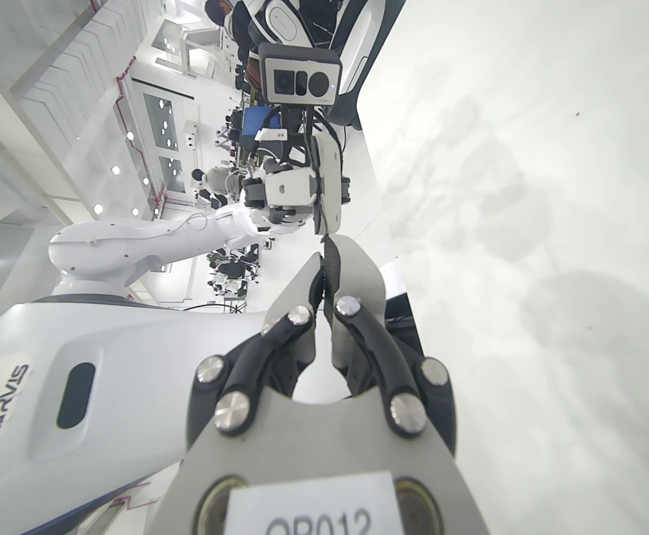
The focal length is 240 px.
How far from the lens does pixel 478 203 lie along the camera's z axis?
21.2cm

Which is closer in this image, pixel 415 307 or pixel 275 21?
pixel 415 307

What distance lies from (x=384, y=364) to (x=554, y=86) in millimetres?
239

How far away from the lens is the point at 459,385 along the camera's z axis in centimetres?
20.9

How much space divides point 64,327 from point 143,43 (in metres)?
6.873

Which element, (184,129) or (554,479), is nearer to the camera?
(554,479)

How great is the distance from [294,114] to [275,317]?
0.197 m

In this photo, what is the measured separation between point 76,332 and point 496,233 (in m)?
0.510

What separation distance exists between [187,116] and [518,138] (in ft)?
21.578

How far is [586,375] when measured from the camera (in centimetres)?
14.0

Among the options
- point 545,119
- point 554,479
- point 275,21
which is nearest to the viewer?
point 554,479

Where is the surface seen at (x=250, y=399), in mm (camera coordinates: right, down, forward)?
(-20, 38, 60)

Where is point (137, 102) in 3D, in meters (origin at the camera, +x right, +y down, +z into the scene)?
(-4.038, -3.261, 4.767)

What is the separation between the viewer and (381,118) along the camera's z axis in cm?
36.5

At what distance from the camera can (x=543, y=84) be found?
17.4 cm

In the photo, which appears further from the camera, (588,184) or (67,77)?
(67,77)

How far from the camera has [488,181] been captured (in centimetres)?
20.5

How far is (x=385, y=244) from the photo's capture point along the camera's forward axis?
4.726ft

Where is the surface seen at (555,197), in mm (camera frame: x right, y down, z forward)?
(162, -41, 163)

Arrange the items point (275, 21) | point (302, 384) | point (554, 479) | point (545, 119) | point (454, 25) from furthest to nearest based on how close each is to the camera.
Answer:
point (275, 21), point (302, 384), point (454, 25), point (545, 119), point (554, 479)

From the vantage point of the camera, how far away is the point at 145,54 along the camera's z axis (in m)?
4.529

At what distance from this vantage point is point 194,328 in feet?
1.279

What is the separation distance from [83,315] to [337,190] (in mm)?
420
